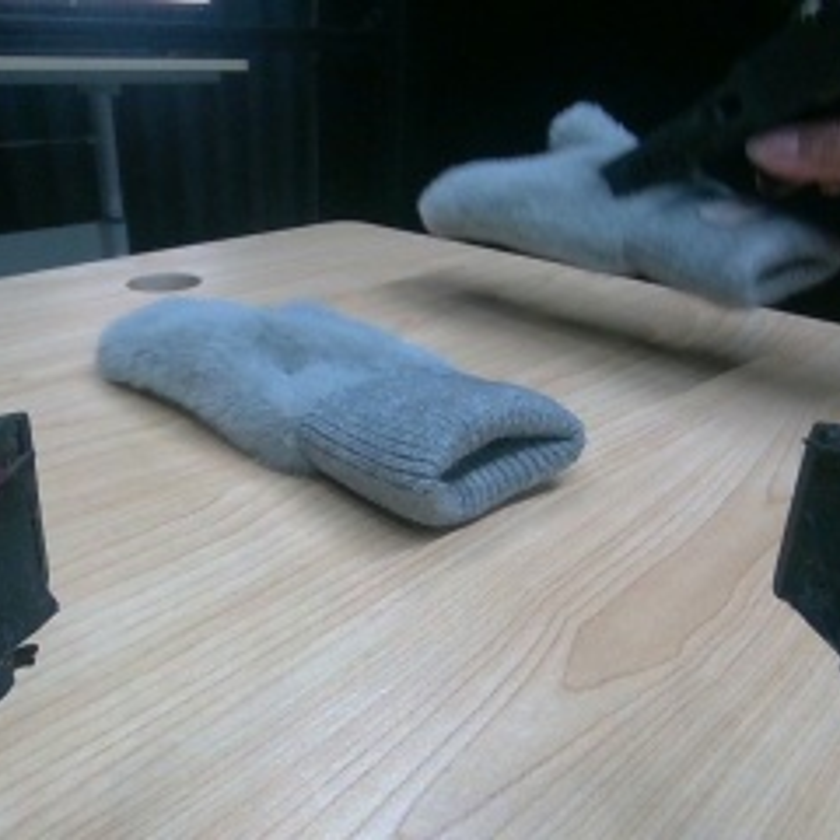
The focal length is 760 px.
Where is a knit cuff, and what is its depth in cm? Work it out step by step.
Position in the image: (439, 442)
Edge pixels: (306, 420), (556, 473)
Apparent size = √((556 - 306)² + (473 - 420)²) = 256 px
Real size ≈ 8.7 cm
Distance = focal length · real size / apparent size = 760 · 8.7 / 256 = 25.8 cm
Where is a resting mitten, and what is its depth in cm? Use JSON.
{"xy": [327, 397], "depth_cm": 26.9}
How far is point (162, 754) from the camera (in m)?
0.16
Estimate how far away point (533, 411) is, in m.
0.25
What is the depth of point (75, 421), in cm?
31.6
